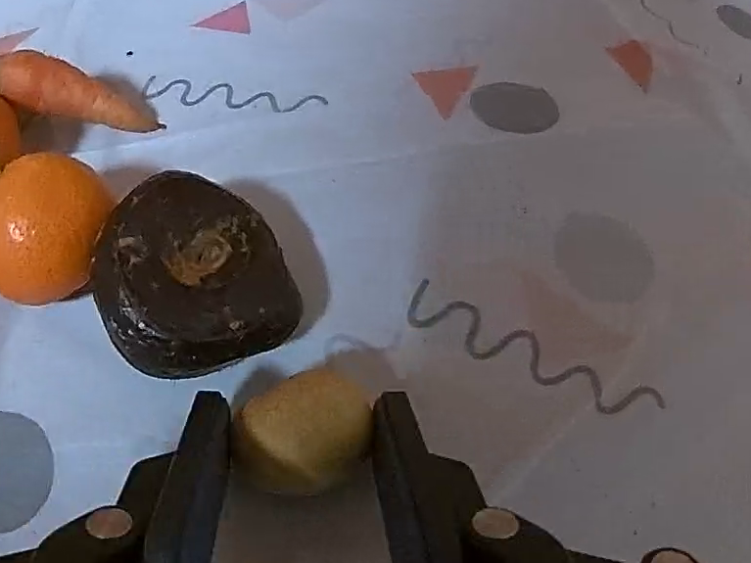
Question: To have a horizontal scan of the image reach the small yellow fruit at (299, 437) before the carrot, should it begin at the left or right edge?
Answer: right

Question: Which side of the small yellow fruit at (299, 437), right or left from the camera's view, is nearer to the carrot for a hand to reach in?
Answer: left

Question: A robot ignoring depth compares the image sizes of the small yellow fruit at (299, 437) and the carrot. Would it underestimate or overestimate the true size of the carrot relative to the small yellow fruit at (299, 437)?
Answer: underestimate

